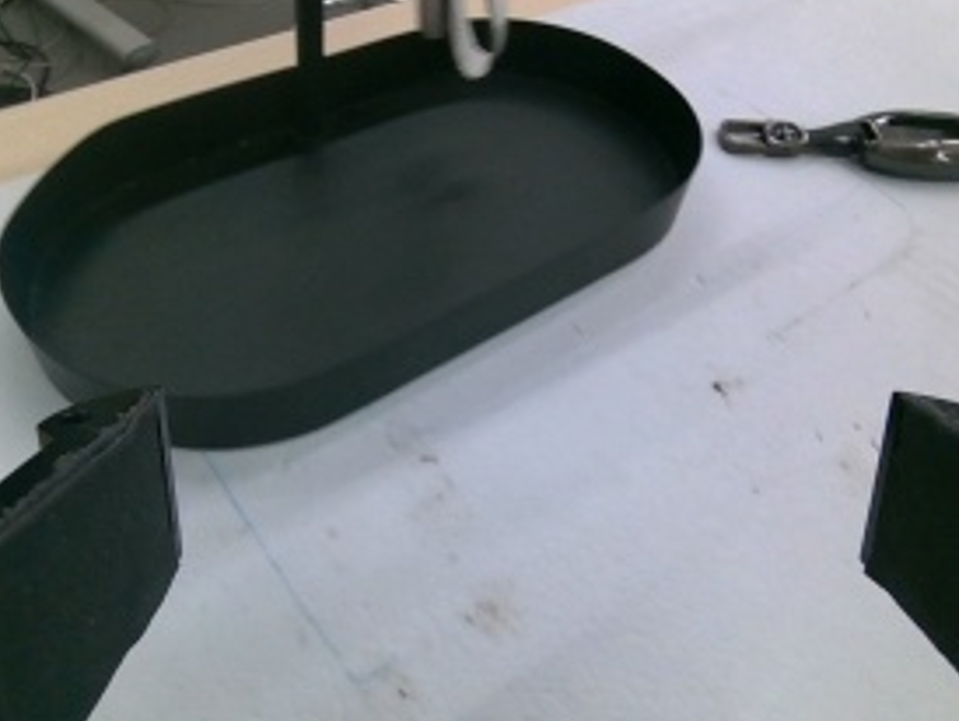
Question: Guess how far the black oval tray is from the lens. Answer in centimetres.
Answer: roughly 30.8 cm

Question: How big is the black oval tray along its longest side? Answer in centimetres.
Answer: roughly 29.5 cm

